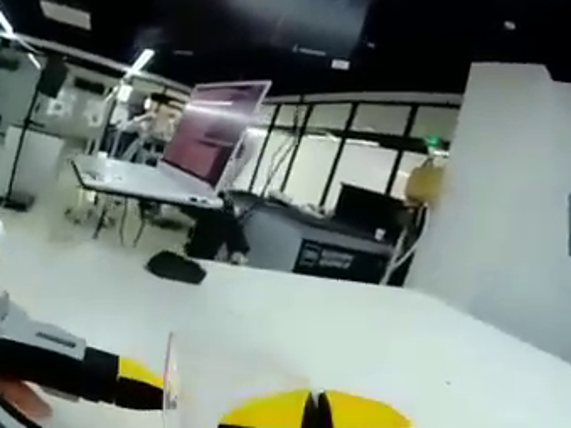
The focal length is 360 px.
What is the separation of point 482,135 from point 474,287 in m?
1.252

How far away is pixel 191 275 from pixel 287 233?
1857 millimetres

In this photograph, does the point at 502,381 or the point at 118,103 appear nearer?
the point at 502,381

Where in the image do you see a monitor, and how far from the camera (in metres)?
(209, 137), 0.721 metres

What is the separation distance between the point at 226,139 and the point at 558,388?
829 mm

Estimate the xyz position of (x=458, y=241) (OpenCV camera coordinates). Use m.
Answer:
(1.390, 0.215, 2.627)

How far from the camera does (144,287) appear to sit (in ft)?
1.590

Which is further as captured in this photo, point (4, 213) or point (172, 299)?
point (4, 213)

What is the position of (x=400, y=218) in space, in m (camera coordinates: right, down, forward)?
(0.901, 0.030, 2.719)

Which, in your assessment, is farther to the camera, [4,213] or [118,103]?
[118,103]

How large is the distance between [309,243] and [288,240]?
0.138 meters

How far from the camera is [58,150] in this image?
124.80 inches

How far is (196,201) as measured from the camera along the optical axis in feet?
1.995

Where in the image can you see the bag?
(184,415)

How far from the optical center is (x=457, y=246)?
262.7 cm

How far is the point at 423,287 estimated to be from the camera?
9.087 ft

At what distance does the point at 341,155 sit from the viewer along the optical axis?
4.625 m

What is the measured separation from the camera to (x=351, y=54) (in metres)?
0.564

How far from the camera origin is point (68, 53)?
449.2cm
